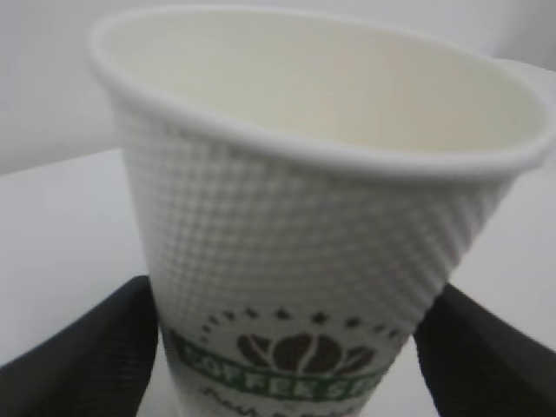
> Do you think pixel (x=295, y=117) or pixel (x=311, y=382) is closer to the camera?
Pixel (x=311, y=382).
> Which is closer to the camera if you compare pixel (x=406, y=100) and pixel (x=94, y=206)?
Pixel (x=406, y=100).
> Estimate depth: pixel (x=69, y=340). Use metres. Roughly is fine.
Roughly 0.08 meters.
> pixel (x=77, y=189) or pixel (x=370, y=19) nearer to camera
Pixel (x=77, y=189).
> Measure the straight-line distance from pixel (x=69, y=340) to pixel (x=406, y=100). Use metres. Roughly is fine.
Roughly 0.10 meters.
> What is the direct line distance between pixel (x=77, y=189) and pixel (x=94, y=206) in metres? Roughly is fine.
Roughly 0.02 meters.
> What distance is there between pixel (x=295, y=117) and pixel (x=370, y=19) in metres? Roughly is fine.
Roughly 0.33 meters.
